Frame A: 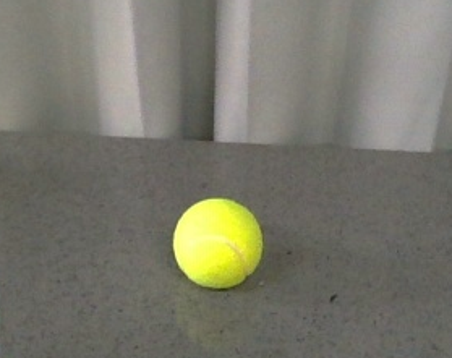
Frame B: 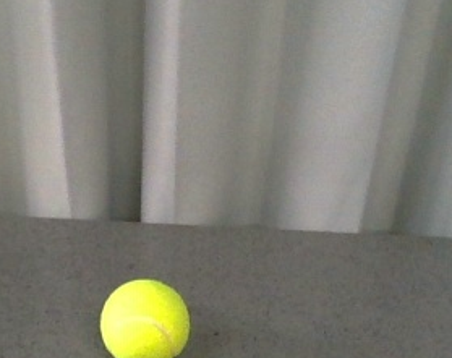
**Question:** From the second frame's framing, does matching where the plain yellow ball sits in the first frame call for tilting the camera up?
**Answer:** no

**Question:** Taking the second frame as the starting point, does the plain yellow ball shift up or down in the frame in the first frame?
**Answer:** up

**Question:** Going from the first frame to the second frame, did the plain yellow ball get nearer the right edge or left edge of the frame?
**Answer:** left edge

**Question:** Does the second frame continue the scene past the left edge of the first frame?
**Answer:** no

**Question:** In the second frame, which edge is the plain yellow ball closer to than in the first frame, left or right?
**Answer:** left

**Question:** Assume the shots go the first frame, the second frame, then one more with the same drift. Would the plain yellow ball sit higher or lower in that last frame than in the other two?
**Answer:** lower

